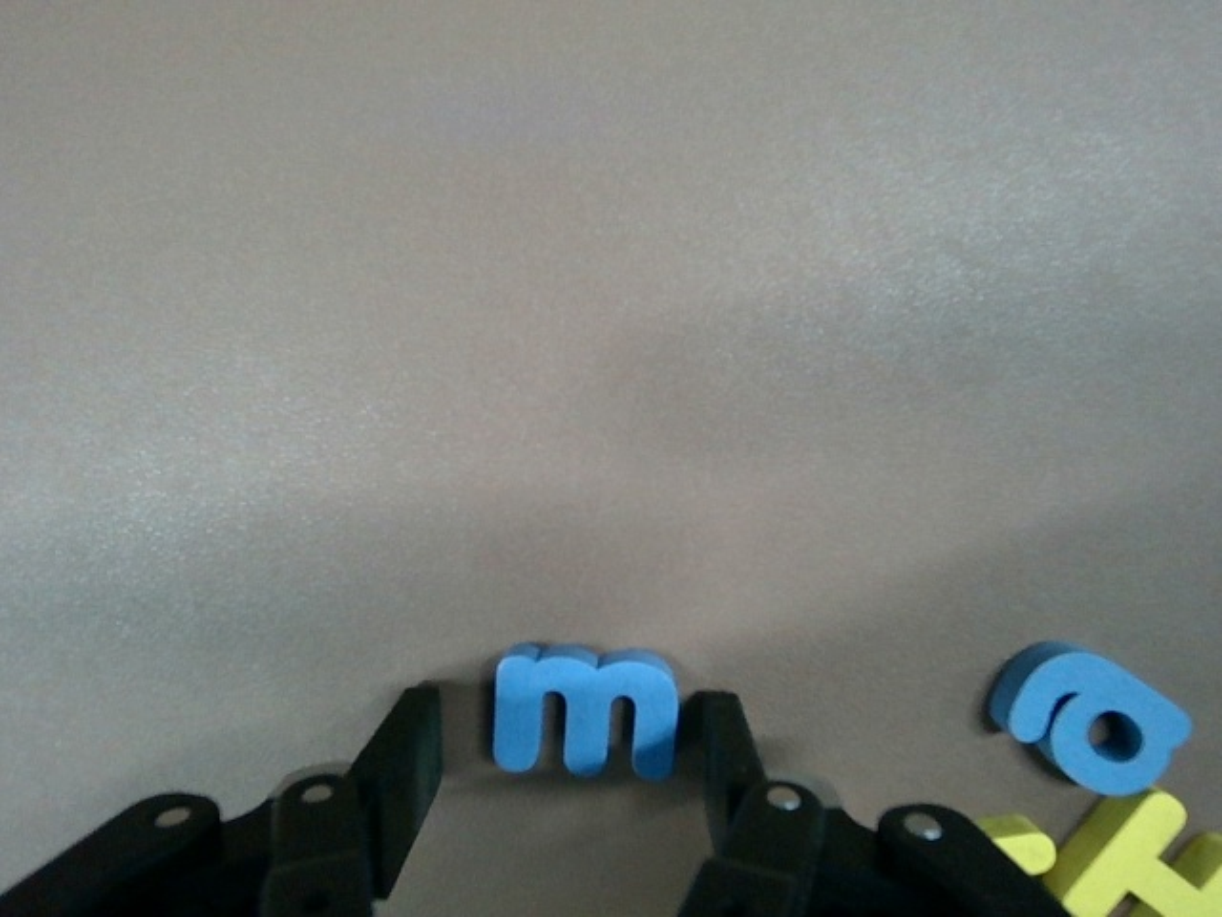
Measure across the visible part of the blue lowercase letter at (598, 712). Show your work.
Actual span ≈ 3.7 cm
Opposite edges: (494, 707), (679, 717)
Span in pixels = √((679 − 494)² + (717 − 707)²) = 185 px
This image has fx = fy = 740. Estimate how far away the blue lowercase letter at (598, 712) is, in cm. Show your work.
Distance from the camera = focal length × actual span ÷ span in pixels = 740 × 3.7 ÷ 185 = 14.8 cm
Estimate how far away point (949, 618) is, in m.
0.152
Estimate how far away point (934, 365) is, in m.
0.149
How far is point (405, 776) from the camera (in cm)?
13.2
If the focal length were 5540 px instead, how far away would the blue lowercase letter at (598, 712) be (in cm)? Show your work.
Distance from the camera = focal length × actual span ÷ span in pixels = 5540 × 3.7 ÷ 185 = 110.8 cm
